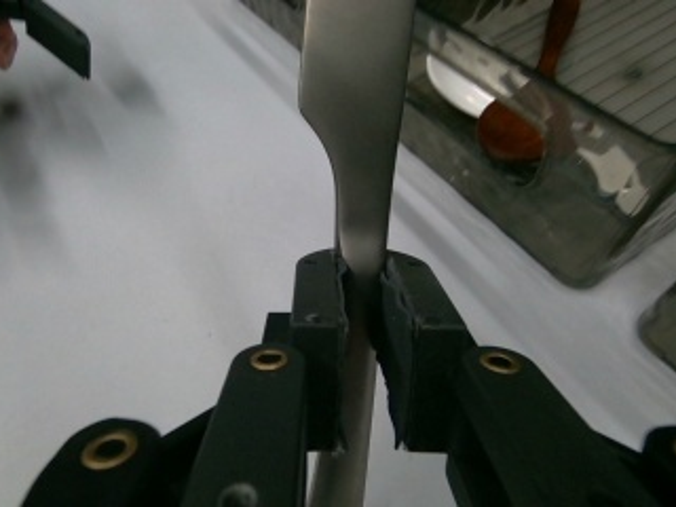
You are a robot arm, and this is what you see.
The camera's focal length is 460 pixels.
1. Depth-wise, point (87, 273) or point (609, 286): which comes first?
point (609, 286)
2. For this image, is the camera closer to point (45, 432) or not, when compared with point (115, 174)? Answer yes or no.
yes
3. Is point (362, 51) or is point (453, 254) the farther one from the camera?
point (453, 254)
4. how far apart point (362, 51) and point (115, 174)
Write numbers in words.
twenty-one centimetres
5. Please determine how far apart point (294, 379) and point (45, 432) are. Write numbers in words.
sixteen centimetres
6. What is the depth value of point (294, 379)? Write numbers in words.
six centimetres
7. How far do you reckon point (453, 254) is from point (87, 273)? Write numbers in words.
seventeen centimetres
